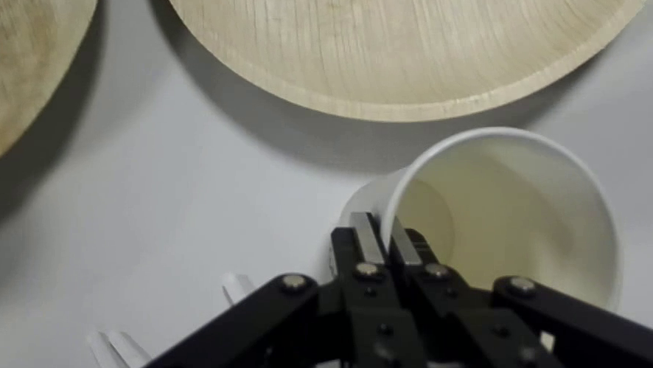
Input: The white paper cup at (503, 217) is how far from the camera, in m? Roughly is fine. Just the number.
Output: 0.23
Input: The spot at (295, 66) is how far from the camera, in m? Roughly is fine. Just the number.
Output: 0.25
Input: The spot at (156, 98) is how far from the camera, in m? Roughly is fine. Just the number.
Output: 0.27
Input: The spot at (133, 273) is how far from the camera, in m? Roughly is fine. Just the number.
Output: 0.27
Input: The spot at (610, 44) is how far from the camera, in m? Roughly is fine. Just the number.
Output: 0.28
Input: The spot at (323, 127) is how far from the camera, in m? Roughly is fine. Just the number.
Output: 0.27
